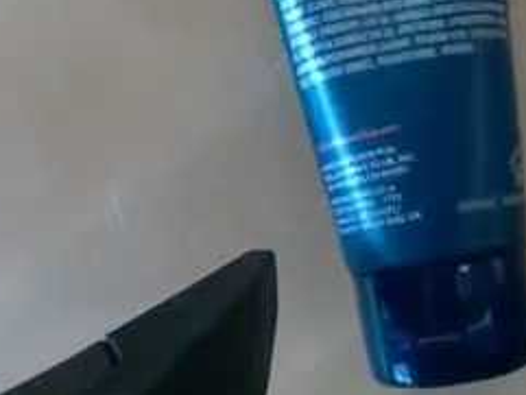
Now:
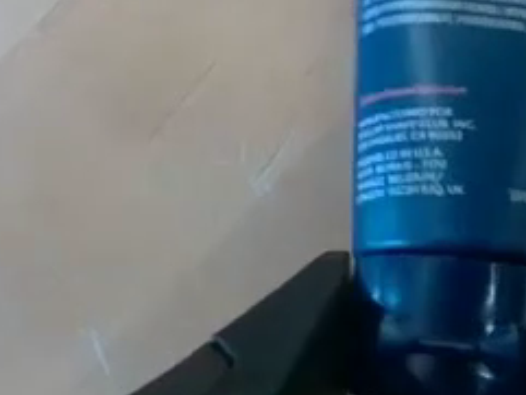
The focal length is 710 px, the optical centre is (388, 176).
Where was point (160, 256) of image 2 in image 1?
[170, 134]
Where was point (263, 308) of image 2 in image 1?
on the gripper
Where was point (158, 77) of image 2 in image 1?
out of view
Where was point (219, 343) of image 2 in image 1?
on the gripper
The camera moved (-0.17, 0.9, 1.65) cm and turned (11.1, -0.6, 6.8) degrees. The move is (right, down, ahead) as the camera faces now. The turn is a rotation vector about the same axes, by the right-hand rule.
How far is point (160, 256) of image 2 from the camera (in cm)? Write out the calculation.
Same point in image 1: (170, 134)
Lens distortion: small
Without the rotation = (170, 134) rotated by (-11.1, 0.6, -6.8) degrees = (181, 298)
Shift in y = 298 - 256 = 42 px
Pixels from centre = 298 - 176 = 122 px
Depth = (focal length · move down - pixels from centre · move ahead) / shift = (710 · 0.9 - 122 · 1.65) / 42 = (639 - 201.3) / 42 = 437.7 / 42 = 10.4 cm
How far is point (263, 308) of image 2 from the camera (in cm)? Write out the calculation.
Same point in image 1: it moves with the camera, so can't triangulate
Depth ≈ 8.4 cm
